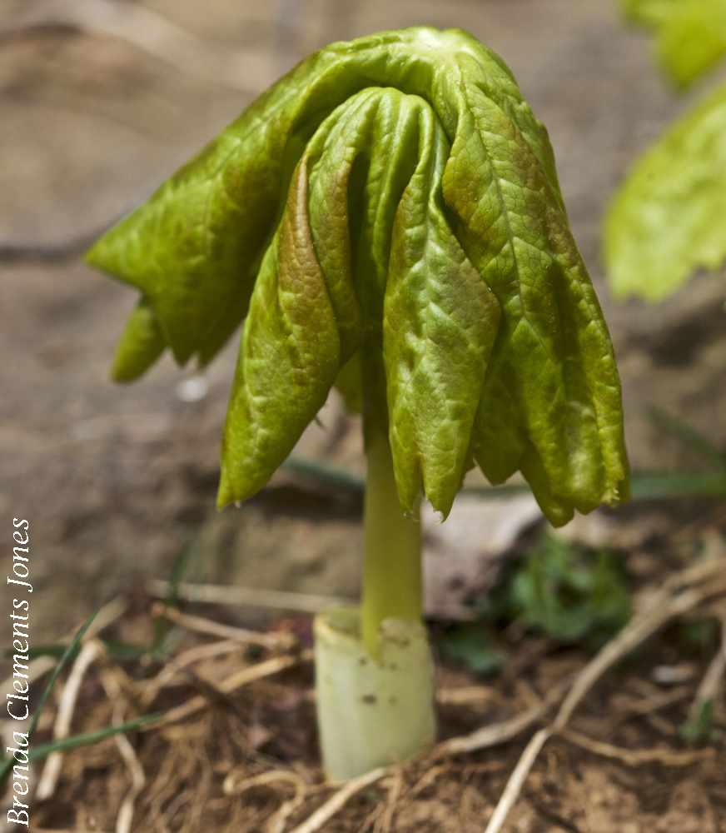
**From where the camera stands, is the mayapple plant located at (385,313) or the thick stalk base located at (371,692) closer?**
The mayapple plant

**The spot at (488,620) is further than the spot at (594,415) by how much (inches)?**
3.0 inches

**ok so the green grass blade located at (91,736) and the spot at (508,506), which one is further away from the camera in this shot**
The spot at (508,506)

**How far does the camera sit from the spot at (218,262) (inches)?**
6.2 inches

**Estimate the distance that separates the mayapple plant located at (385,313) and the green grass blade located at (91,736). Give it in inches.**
2.6 inches

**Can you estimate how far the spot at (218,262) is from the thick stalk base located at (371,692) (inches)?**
2.3 inches

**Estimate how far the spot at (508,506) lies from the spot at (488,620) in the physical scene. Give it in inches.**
0.9 inches

